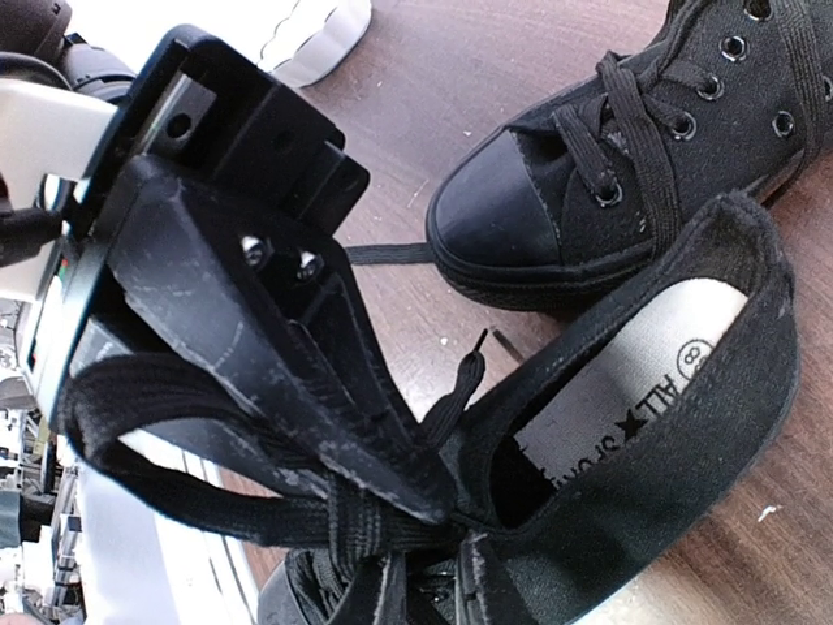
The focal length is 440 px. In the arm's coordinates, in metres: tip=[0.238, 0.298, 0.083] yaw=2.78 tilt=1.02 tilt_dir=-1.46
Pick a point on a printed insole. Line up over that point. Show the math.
Printed insole: pixel (629, 384)
Where the gripper would land: (430, 546)
Offset right in the image: about 0.040 m
Offset up in the image: about 0.041 m
Image right, in the arm's axes = (cos(yaw), sin(yaw)) = (cos(2.78), sin(2.78)) = (-0.935, 0.354)
Image up, in the arm's axes = (-sin(yaw), cos(yaw)) = (-0.354, -0.935)
Move = offset right * image right + offset up * image up = 0.040 * (-0.935, 0.354) + 0.041 * (-0.354, -0.935) = (-0.052, -0.024) m
New position = tip + move = (0.238, 0.298) + (-0.052, -0.024) = (0.186, 0.274) m
Length of the move = sqrt((-0.052)^2 + (-0.024)^2) = 0.057 m
Already lined up (within 0.02 m)? 0.057 >= 0.02, so no
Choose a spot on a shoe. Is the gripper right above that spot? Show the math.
Shoe: pixel (586, 188)
Where the gripper would land: (430, 546)
Offset right in the image: about 0.045 m
Offset up in the image: about 0.095 m
Image right, in the arm's axes = (cos(yaw), sin(yaw)) = (cos(2.78), sin(2.78)) = (-0.935, 0.354)
Image up, in the arm's axes = (-sin(yaw), cos(yaw)) = (-0.354, -0.935)
Move = offset right * image right + offset up * image up = 0.045 * (-0.935, 0.354) + 0.095 * (-0.354, -0.935) = (-0.076, -0.073) m
New position = tip + move = (0.238, 0.298) + (-0.076, -0.073) = (0.162, 0.225) m
Length of the move = sqrt((-0.076)^2 + (-0.073)^2) = 0.105 m
Lined up (within 0.02 m)? 0.105 >= 0.02, so no
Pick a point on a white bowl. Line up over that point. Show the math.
White bowl: pixel (319, 33)
Where the gripper would land: (430, 546)
Offset right in the image: about -0.121 m
Offset up in the image: about 0.372 m
Image right, in the arm's axes = (cos(yaw), sin(yaw)) = (cos(2.78), sin(2.78)) = (-0.935, 0.354)
Image up, in the arm's axes = (-sin(yaw), cos(yaw)) = (-0.354, -0.935)
Move = offset right * image right + offset up * image up = -0.121 * (-0.935, 0.354) + 0.372 * (-0.354, -0.935) = (-0.019, -0.391) m
New position = tip + move = (0.238, 0.298) + (-0.019, -0.391) = (0.219, -0.093) m
Length of the move = sqrt((-0.019)^2 + (-0.391)^2) = 0.391 m
Already lined up (within 0.02 m)? 0.391 >= 0.02, so no
